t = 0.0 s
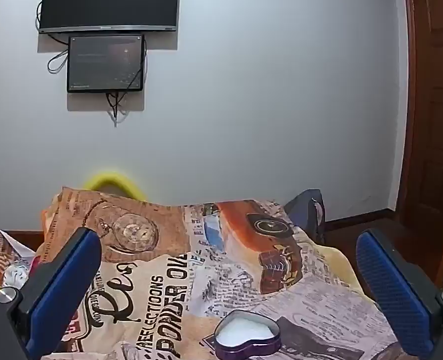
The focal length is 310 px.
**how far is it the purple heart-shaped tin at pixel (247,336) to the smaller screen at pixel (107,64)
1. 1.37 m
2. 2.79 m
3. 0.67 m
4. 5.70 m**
1

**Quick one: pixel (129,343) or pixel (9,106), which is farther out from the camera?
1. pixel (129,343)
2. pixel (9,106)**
2

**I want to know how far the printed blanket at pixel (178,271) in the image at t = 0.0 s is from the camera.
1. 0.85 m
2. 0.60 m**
2

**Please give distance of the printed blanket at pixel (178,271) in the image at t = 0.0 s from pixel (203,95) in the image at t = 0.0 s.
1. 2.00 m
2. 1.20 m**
2

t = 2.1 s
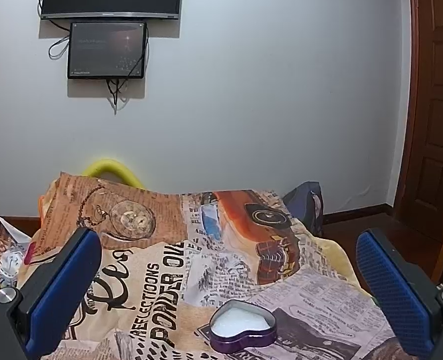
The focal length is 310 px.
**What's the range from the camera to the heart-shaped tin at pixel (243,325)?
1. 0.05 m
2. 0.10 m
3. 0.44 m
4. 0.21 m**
3

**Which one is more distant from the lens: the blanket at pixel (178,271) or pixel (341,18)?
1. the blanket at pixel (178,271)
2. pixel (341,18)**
2

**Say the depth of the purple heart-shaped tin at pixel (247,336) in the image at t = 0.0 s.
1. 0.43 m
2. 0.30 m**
1

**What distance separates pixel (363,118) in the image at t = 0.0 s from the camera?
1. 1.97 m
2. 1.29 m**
1

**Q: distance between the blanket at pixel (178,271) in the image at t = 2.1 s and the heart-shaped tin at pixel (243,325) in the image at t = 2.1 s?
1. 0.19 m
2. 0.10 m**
1

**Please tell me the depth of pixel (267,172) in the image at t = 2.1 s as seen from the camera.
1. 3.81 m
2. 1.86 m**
2

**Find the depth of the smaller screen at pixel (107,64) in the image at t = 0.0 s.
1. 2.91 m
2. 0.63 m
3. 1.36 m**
3

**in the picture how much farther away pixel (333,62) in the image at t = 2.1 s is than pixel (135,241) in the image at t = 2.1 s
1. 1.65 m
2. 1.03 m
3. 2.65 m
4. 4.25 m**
2

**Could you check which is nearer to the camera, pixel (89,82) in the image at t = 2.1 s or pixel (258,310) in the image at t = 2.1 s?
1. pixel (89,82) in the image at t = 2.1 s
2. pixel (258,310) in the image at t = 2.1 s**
2

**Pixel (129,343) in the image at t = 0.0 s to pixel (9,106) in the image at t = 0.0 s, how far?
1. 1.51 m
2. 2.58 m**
1

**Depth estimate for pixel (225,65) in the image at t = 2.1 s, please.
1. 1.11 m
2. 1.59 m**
2

